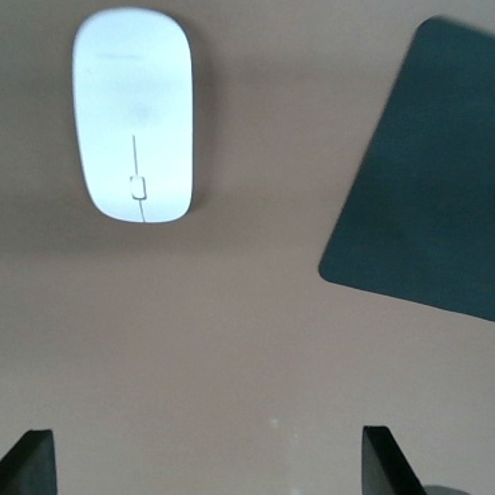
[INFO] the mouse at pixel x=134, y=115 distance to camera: 0.258 meters
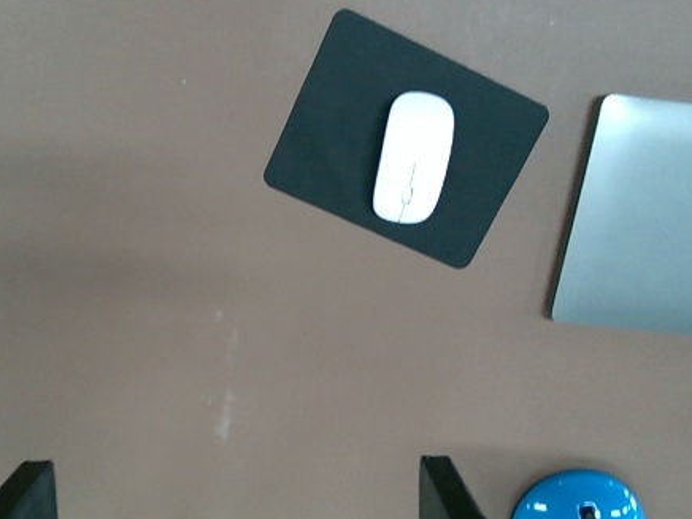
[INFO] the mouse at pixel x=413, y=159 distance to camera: 0.529 meters
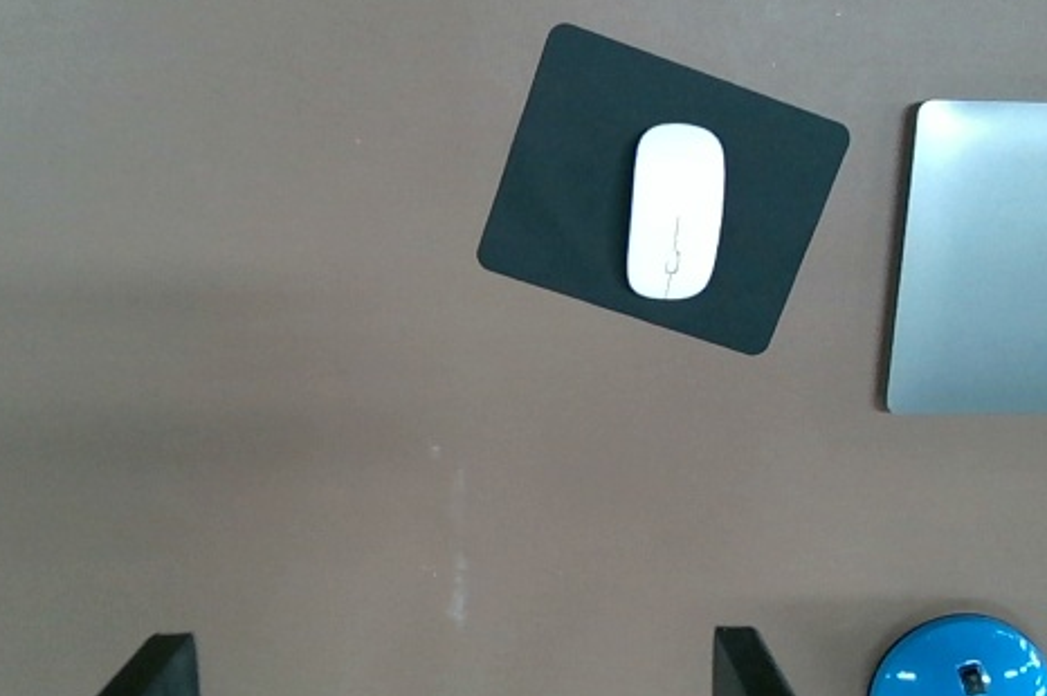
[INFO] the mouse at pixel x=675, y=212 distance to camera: 0.557 meters
